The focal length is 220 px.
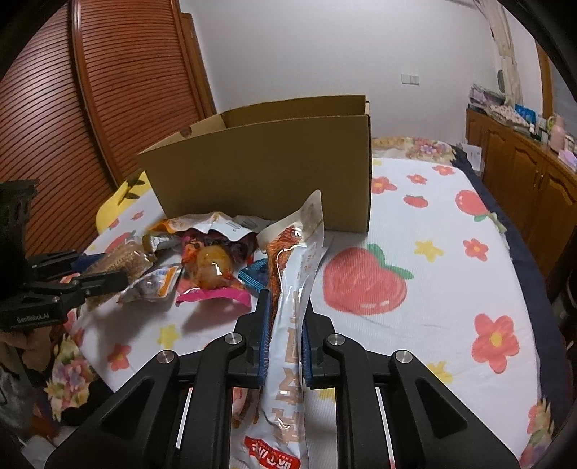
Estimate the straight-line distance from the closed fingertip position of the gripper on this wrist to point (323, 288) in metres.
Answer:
0.063

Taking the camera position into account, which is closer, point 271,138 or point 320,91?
point 271,138

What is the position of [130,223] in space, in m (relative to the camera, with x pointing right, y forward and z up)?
(-0.302, 0.362, 0.032)

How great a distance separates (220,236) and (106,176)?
0.860 metres

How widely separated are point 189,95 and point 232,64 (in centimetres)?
111.4

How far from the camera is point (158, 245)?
0.241m

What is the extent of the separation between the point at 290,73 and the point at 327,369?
2.215 m

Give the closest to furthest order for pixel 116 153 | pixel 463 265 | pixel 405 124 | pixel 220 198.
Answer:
pixel 463 265, pixel 220 198, pixel 116 153, pixel 405 124

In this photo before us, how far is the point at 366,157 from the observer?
0.549ft

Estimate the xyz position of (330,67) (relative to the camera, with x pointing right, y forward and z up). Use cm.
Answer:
(41.6, 148.9, 151.8)

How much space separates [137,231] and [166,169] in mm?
150

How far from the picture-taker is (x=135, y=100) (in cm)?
69.1

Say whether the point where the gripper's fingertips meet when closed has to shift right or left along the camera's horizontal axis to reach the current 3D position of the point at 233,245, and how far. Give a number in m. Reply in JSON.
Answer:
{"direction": "left", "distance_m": 0.048}

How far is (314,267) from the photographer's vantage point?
0.369 feet

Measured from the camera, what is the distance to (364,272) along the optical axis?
186 mm

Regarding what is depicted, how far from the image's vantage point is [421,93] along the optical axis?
1361mm

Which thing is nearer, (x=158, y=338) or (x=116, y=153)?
(x=158, y=338)

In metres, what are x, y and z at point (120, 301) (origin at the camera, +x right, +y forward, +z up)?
(-0.185, 0.196, -0.070)

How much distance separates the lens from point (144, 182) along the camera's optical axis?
68.4 cm

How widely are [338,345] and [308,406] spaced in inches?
3.01

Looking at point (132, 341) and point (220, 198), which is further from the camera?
point (220, 198)

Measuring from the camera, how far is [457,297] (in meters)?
0.140

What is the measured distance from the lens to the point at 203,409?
0.142 ft

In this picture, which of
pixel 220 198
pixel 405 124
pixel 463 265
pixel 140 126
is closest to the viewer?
pixel 463 265

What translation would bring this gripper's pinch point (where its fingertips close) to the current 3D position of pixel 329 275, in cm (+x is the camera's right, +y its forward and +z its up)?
(4.1, 6.3, 0.5)

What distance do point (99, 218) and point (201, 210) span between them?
2.048ft

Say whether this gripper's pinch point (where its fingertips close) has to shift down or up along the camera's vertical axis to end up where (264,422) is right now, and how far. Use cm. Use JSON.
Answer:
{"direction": "down", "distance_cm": 3.3}
